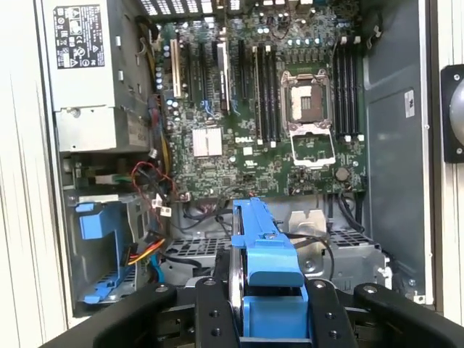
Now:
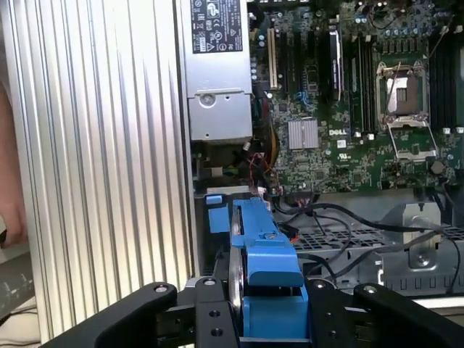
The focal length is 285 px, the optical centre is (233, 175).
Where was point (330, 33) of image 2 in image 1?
[218, 45]
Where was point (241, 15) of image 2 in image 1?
[103, 32]
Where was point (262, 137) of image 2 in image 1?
[156, 146]
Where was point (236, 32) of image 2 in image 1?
[98, 49]
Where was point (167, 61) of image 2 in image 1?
[34, 76]
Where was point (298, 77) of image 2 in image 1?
[203, 86]
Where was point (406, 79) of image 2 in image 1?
[310, 87]
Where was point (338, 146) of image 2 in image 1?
[245, 153]
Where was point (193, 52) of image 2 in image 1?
[58, 68]
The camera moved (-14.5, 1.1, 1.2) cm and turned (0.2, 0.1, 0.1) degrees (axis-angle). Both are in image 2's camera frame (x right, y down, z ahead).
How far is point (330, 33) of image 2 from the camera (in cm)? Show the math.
Match in image 1: (218, 45)
Lens distortion: small
Without the rotation = (218, 45) rotated by (-0.2, -0.1, -0.1) degrees = (217, 46)
Shift in x = 217 - 330 = -113 px
Pixels from centre = 217 - 233 = -16 px
Depth = (focal length × move right - pixels from centre × move ahead) / shift = (285 × (-14.5) - (-16) × 1.2) / (-113) = (-4132.5 - (-19.2)) / (-113) = -4113.3 / (-113) = 36.4 cm
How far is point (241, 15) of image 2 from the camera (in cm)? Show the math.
Match in image 1: (103, 32)
Lens distortion: small
Without the rotation = (103, 32) rotated by (-0.2, -0.1, -0.1) degrees = (102, 33)
Shift in x = 102 - 241 = -139 px
Pixels from centre = 102 - 233 = -131 px
Depth = (focal length × move right - pixels from centre × move ahead) / shift = (285 × (-14.5) - (-131) × 1.2) / (-139) = (-4132.5 - (-157.2)) / (-139) = -3975.3 / (-139) = 28.6 cm
